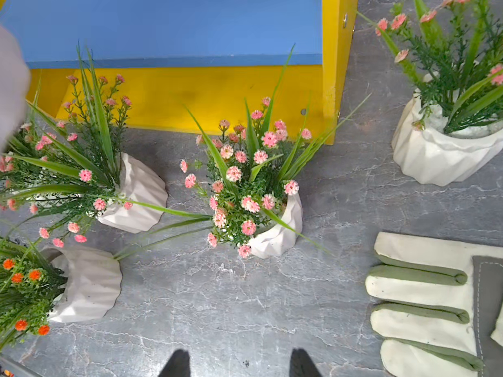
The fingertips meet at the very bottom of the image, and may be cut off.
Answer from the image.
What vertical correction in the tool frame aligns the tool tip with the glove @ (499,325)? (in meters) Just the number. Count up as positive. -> -0.110
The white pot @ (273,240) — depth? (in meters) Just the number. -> 0.268
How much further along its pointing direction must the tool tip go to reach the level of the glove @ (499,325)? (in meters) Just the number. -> 0.118
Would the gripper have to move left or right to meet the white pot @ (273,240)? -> right
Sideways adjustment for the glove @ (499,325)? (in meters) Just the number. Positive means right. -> 0.236
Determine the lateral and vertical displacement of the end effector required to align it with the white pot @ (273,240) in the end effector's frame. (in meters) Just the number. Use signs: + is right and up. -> (0.035, -0.056)
